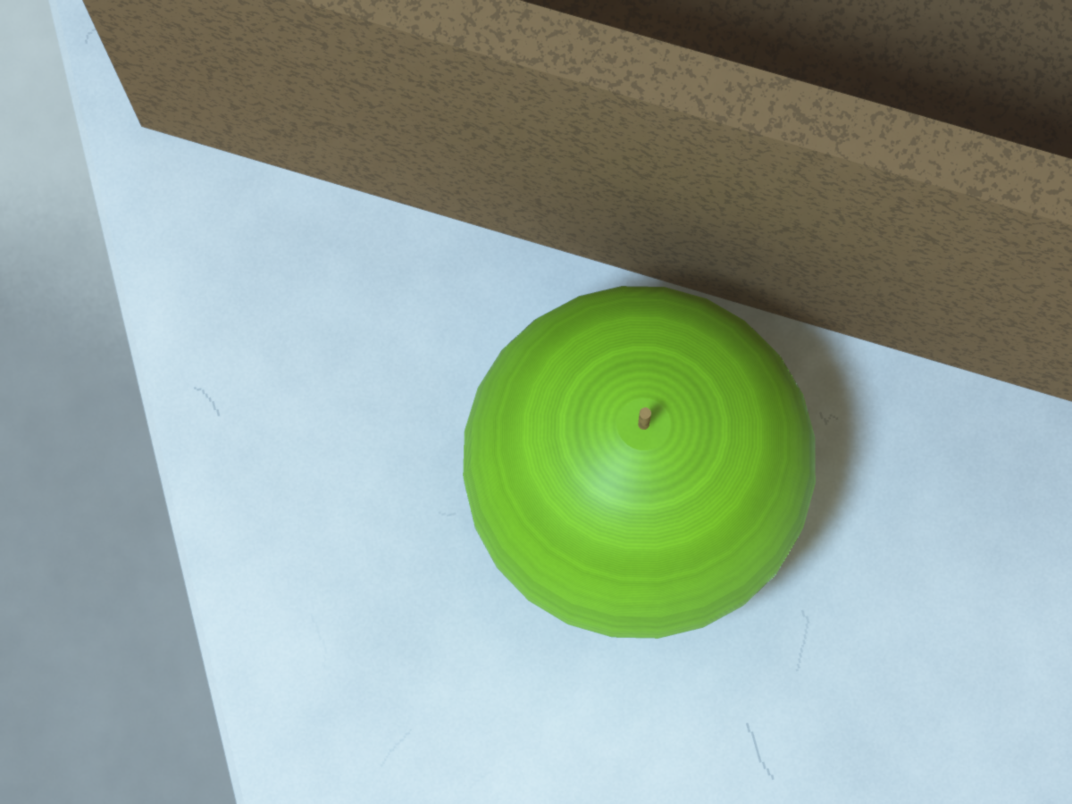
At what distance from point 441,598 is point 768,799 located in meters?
0.092

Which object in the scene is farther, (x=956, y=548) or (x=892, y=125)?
(x=956, y=548)

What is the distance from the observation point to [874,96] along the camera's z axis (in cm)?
64.2

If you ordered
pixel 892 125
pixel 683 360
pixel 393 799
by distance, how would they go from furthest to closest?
pixel 393 799 > pixel 683 360 > pixel 892 125

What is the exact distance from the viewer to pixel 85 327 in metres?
1.462

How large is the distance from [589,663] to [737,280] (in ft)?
0.327

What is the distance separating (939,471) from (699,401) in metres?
0.097

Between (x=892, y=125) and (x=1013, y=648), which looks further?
(x=1013, y=648)

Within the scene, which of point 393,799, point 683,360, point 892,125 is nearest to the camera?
point 892,125

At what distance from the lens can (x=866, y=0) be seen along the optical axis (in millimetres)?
648

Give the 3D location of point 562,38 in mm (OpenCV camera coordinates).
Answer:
(5, -75, 521)

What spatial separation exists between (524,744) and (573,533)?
0.256 feet

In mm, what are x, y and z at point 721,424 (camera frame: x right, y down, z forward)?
(40, 5, 550)

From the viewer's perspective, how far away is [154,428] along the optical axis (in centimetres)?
62.6

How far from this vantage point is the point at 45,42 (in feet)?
4.935

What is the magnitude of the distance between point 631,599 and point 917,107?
163 millimetres

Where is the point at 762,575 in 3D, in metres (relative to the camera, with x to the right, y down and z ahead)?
(0.051, 0.039, 0.568)

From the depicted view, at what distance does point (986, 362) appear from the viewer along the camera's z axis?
0.616 m

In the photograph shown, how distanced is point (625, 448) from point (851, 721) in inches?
4.17

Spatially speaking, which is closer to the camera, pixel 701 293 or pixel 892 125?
pixel 892 125

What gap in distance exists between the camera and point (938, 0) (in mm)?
648

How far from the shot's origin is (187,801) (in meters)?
1.396

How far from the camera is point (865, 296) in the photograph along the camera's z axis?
23.44 inches
